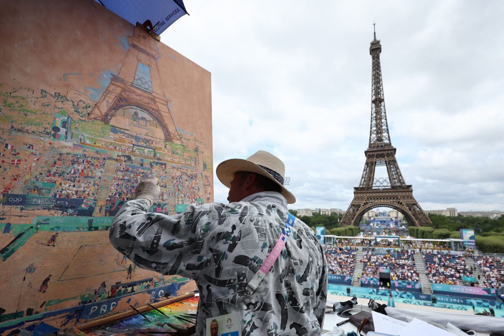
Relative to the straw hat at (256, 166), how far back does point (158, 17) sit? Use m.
0.53

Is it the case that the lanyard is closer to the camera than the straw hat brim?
yes

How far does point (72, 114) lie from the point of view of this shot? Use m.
1.38

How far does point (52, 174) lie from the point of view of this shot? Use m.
1.29

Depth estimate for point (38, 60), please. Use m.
1.30

